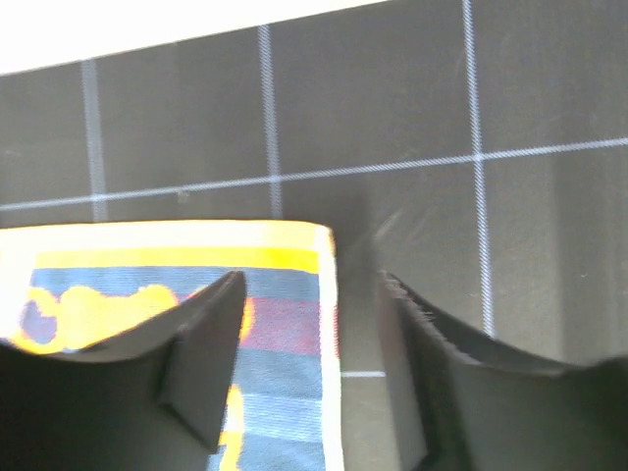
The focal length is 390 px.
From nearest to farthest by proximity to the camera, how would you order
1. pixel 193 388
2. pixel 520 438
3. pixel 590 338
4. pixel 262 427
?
1. pixel 520 438
2. pixel 193 388
3. pixel 590 338
4. pixel 262 427

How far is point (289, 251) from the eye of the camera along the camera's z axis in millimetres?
203

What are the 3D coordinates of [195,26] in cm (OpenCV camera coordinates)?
(-6.6, -11.5, 21.0)

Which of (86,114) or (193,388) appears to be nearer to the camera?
(193,388)

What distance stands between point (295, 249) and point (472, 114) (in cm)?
11.1

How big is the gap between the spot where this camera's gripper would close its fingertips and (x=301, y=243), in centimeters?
5.4

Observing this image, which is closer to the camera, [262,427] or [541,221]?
[541,221]

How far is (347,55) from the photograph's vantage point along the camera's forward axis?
0.197m

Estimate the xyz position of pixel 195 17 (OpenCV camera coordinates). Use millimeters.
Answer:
(-66, -120, 209)

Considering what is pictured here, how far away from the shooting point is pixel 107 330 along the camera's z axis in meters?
0.224

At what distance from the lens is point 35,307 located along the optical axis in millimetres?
232

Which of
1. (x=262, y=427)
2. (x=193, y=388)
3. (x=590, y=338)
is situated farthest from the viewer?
(x=262, y=427)

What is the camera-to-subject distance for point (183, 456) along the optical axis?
0.086 metres

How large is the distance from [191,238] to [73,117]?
0.105 m

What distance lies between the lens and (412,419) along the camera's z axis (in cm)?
9.5

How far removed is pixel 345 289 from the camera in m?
0.202

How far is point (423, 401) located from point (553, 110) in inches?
6.42

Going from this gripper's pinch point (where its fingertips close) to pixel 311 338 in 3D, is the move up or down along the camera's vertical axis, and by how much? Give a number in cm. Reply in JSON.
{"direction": "down", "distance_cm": 3.7}

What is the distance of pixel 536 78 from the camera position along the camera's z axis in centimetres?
18.3

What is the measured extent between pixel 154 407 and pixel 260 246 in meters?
0.141

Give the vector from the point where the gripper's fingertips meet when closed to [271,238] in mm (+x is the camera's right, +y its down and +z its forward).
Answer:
(-21, -16, 55)

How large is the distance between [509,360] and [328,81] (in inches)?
6.65

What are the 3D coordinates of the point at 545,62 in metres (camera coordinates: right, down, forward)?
(0.110, -0.083, 0.182)

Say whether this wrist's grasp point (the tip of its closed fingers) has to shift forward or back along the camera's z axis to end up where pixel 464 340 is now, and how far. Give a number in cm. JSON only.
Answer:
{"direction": "back", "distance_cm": 6.6}

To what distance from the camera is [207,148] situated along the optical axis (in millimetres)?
212

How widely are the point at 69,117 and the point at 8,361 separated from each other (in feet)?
0.767
